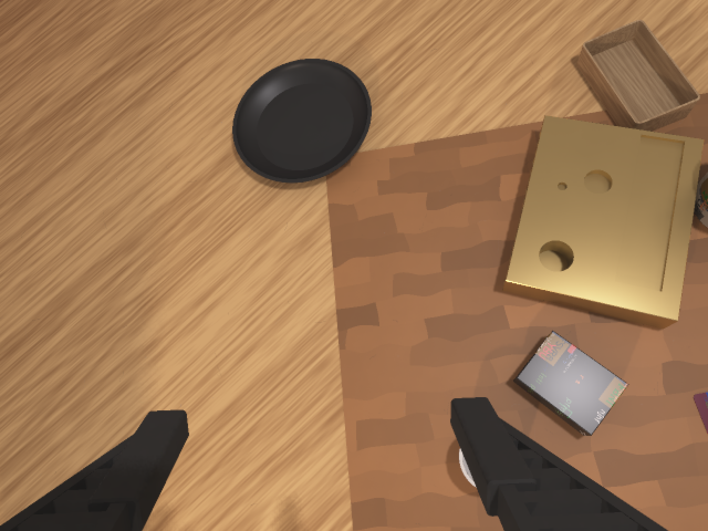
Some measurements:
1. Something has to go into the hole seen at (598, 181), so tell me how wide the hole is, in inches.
1 inch.
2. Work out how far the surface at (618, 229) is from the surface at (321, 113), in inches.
13 inches.
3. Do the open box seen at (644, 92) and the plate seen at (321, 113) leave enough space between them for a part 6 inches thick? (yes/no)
Yes.
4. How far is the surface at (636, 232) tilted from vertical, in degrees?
90°.
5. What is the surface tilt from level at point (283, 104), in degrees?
0°.
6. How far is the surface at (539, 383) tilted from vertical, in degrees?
90°.
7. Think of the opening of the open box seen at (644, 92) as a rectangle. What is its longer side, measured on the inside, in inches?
4 inches.
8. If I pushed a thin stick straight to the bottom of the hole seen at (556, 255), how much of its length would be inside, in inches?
1 inch.
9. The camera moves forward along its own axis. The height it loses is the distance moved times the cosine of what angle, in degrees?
21°.
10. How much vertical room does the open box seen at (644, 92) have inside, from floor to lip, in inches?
1 inch.
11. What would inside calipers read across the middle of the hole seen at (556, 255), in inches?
1 inch.
